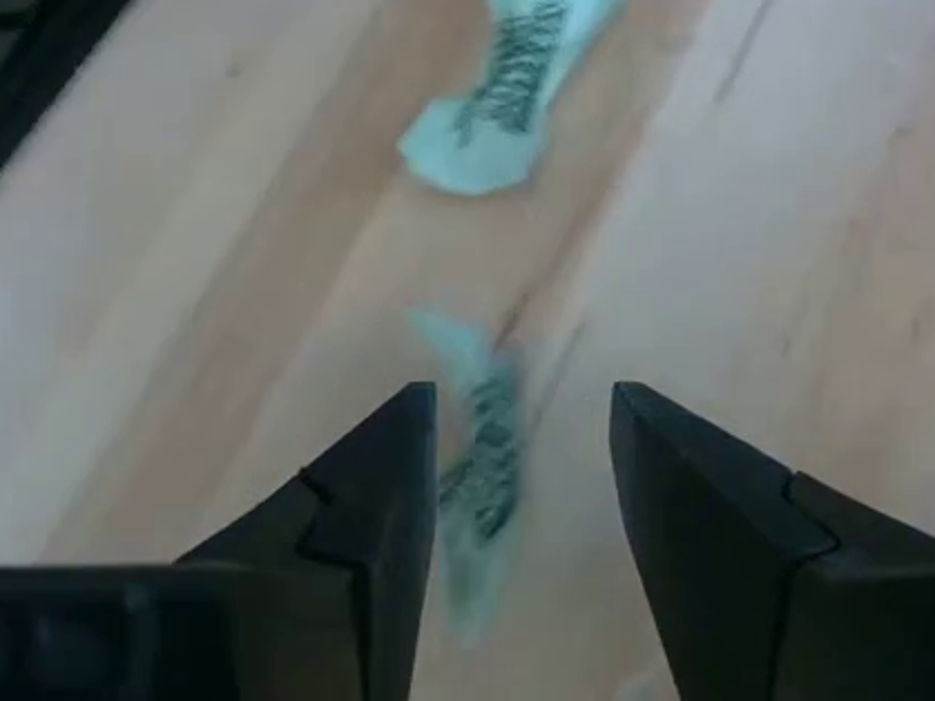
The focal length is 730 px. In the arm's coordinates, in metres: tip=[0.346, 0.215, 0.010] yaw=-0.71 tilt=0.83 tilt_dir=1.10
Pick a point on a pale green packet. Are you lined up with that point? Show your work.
Pale green packet: pixel (471, 143)
Spot straight below the gripper: (557, 446)
Gap right in the picture ≈ -0.013 m
Gap up in the picture ≈ 0.060 m
Picture right, in the arm's axes = (cos(yaw), sin(yaw)) = (cos(-0.71), sin(-0.71)) = (0.758, -0.652)
Picture up, in the arm's axes = (-sin(yaw), cos(yaw)) = (0.652, 0.758)
Move = gap right × picture right + gap up × picture up = -0.013 × (0.758, -0.652) + 0.060 × (0.652, 0.758) = (0.029, 0.054) m
Goal = tip + move = (0.346, 0.215) + (0.029, 0.054) = (0.375, 0.269) m
Distance to move = √(0.029² + 0.054²) = 0.061 m
Lined up (within 0.02 m)? 0.061 ≥ 0.02, so no
